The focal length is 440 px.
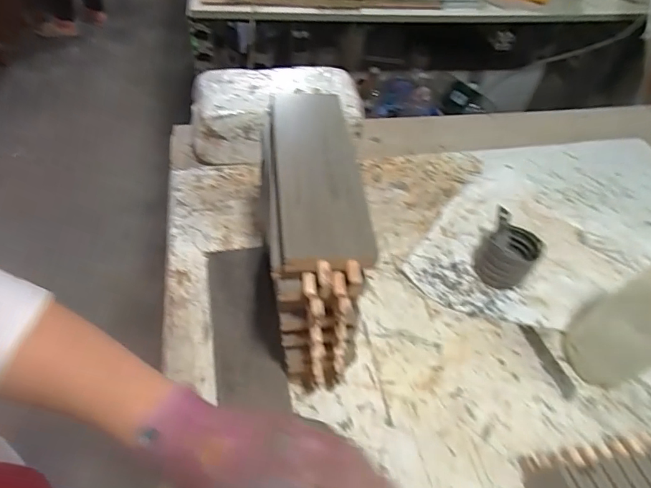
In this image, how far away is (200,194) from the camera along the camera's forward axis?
2.098 ft

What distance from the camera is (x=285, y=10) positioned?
48.05 inches

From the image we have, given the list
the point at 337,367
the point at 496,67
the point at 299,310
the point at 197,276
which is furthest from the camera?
the point at 496,67

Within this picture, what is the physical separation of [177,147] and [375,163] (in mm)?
329

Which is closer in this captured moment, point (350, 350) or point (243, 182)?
point (350, 350)

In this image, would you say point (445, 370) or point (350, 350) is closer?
point (350, 350)

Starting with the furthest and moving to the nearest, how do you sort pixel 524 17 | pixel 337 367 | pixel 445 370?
pixel 524 17, pixel 445 370, pixel 337 367

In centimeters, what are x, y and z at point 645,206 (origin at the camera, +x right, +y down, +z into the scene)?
(49.5, -5.7, 69.1)

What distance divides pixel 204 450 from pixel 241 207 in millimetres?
390

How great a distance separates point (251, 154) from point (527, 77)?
114.7 cm

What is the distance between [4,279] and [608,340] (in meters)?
0.56

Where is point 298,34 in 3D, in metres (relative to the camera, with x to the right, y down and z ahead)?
(-0.083, -0.625, 1.306)

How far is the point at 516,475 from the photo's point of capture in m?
0.42

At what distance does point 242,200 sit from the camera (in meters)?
0.64

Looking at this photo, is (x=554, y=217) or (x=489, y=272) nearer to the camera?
(x=489, y=272)

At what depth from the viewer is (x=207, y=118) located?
616 mm

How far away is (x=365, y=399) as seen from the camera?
17.99 inches

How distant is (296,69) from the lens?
0.69 meters

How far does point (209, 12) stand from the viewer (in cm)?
119.3

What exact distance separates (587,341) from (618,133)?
56.7 cm

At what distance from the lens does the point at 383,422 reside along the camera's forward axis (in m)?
0.44

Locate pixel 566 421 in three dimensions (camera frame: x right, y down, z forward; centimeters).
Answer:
(25.0, 18.5, 46.2)

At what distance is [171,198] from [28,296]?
12.11 inches
